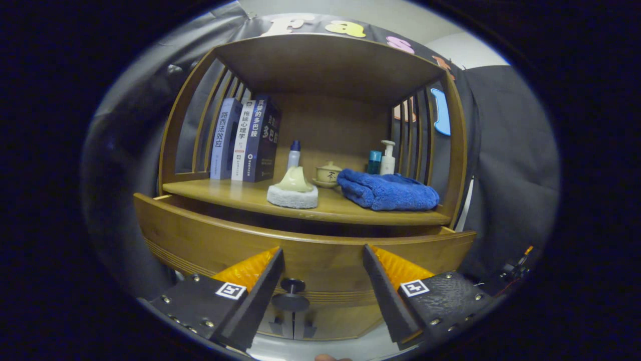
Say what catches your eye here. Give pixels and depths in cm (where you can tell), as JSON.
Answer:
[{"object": "small lidded cup", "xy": [328, 174], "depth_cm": 43.5}, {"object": "dark round knob", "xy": [292, 293]}, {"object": "countertop", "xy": [240, 193], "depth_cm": 25.1}, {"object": "blue towel", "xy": [388, 190], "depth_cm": 24.0}, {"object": "white sponge", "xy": [293, 190], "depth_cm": 21.9}, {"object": "drawer", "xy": [300, 250], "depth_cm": 13.8}]

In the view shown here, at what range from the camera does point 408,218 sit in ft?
0.743

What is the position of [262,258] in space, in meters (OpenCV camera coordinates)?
(-0.051, 0.067, 0.115)

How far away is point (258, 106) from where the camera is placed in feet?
1.181

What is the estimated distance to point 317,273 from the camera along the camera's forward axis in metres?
0.140

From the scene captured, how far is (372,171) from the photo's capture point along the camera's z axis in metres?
0.488

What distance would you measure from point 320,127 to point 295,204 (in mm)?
415

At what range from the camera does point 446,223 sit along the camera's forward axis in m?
0.235

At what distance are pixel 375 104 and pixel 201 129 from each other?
578 millimetres

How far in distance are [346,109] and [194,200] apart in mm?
558

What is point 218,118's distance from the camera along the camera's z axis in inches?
12.83

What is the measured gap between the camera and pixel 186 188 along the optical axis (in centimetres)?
21.0

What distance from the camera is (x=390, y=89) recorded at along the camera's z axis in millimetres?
393

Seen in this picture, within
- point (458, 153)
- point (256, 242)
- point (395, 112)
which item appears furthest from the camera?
point (395, 112)

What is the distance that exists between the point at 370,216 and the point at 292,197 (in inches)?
4.40

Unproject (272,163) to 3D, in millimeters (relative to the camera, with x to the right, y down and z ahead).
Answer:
(-170, -87, 507)

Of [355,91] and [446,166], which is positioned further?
[446,166]

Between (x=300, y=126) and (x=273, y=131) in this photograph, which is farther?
(x=300, y=126)
